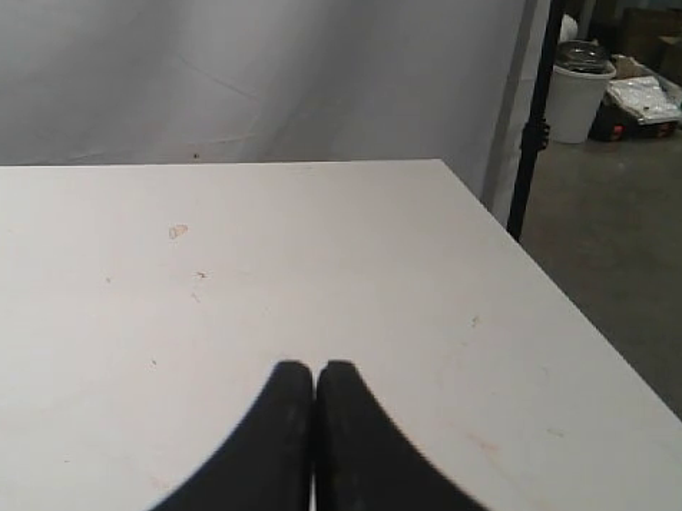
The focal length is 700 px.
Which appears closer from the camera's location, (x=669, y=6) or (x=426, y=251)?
(x=426, y=251)

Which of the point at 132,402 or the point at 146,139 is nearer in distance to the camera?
the point at 132,402

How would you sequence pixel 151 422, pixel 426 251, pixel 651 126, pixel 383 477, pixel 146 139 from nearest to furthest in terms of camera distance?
1. pixel 383 477
2. pixel 151 422
3. pixel 426 251
4. pixel 146 139
5. pixel 651 126

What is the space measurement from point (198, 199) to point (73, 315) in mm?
181

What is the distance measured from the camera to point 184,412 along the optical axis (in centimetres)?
37.8

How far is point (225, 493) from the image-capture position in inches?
2.94

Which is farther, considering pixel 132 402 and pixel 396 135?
pixel 396 135

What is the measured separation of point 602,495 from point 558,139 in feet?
7.264

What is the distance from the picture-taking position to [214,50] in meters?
0.861

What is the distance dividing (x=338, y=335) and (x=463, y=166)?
0.641 meters

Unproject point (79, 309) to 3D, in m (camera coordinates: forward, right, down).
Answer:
(0.445, -0.167, 0.035)

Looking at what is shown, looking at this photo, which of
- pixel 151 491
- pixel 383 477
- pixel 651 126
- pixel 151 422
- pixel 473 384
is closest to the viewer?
pixel 383 477

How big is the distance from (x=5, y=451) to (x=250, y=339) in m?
0.151

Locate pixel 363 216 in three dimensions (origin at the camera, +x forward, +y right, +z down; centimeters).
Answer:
(59.7, 1.9, -3.3)

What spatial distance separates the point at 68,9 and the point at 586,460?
0.717m

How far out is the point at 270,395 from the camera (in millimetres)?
101

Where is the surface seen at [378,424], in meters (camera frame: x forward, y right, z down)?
(0.094, 0.005, 0.022)

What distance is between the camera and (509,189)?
104.7 cm

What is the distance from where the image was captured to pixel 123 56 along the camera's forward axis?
834 mm

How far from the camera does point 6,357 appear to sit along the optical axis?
401 mm

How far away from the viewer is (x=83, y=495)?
0.326m

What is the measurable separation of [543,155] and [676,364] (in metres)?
1.063

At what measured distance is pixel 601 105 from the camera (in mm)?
2495
